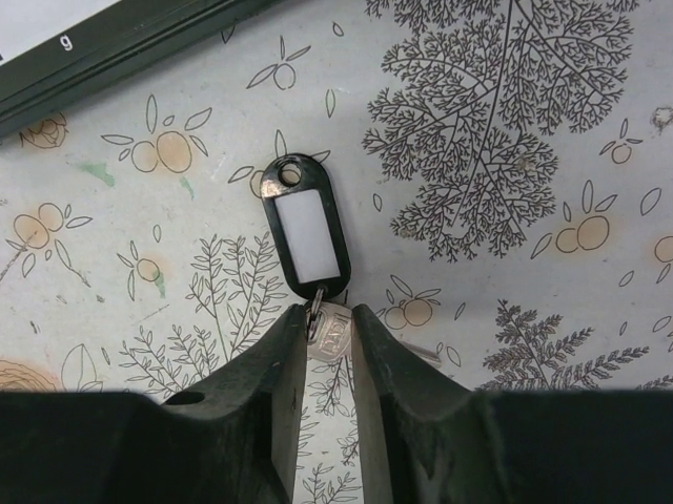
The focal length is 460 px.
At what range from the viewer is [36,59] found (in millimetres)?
114

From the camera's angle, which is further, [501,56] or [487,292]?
[487,292]

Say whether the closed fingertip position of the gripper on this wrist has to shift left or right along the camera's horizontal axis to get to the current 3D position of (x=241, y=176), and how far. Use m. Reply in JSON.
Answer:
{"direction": "left", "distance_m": 0.027}

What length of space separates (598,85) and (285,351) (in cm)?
11.1

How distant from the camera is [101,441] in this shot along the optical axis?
0.102ft

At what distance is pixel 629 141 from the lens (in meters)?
0.131

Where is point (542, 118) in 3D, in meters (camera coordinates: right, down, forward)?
(0.059, -0.038, 0.130)

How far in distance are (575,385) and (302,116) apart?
13.3 centimetres

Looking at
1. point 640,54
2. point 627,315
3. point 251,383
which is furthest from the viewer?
point 627,315

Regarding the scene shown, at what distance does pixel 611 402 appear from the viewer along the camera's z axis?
0.033 metres

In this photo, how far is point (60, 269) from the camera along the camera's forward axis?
15.8 centimetres

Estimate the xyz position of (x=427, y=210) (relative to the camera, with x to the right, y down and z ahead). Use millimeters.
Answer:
(28, -13, 142)

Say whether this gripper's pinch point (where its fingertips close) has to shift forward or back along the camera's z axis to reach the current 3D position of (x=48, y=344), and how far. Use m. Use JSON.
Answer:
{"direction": "forward", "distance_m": 0.021}

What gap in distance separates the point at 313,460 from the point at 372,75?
14.6 cm

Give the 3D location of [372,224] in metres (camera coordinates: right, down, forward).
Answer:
(0.011, -0.009, 0.145)

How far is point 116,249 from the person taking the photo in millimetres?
154

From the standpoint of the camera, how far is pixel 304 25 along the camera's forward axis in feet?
0.413

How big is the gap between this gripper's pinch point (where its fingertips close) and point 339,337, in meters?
0.011

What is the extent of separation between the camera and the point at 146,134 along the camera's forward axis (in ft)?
0.457

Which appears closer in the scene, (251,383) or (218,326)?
(251,383)

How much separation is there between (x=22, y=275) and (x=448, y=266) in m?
0.150

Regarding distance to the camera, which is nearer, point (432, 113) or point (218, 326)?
point (432, 113)

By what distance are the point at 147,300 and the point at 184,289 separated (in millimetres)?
15

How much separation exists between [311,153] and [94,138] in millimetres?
69

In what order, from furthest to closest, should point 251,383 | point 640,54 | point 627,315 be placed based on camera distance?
point 627,315 > point 640,54 > point 251,383

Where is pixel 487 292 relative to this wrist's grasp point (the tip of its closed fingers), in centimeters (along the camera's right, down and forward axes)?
(5.3, -0.7, 0.2)

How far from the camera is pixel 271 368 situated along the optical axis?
9.0cm
